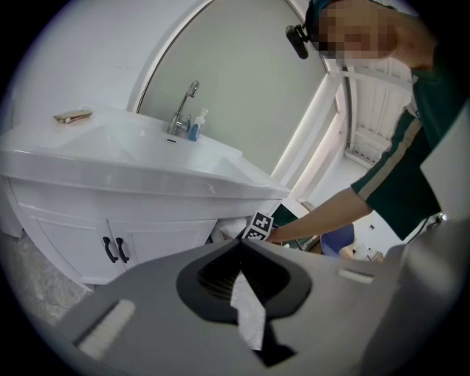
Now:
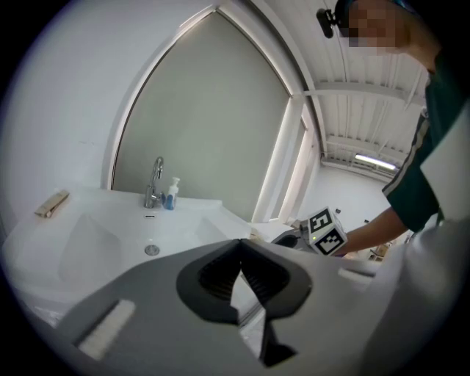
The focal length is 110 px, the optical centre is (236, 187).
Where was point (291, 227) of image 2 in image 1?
[302, 205]
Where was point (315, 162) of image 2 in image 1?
[339, 150]
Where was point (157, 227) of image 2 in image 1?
[177, 153]
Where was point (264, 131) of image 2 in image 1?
[295, 97]
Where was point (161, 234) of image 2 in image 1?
[178, 162]
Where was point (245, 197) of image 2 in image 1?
[264, 160]
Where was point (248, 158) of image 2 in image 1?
[275, 120]
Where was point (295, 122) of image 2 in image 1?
[328, 100]
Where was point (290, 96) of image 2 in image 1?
[327, 72]
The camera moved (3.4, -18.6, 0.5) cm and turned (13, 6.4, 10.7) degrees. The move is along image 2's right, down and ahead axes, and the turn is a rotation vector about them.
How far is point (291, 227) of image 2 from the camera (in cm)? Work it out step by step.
In image 1: (302, 205)
Lens distortion: too large to triangulate
Depth ~ 169.5 cm
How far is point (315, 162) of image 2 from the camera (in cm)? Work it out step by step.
In image 1: (339, 150)
Lens distortion: too large to triangulate
Depth ~ 268.3 cm
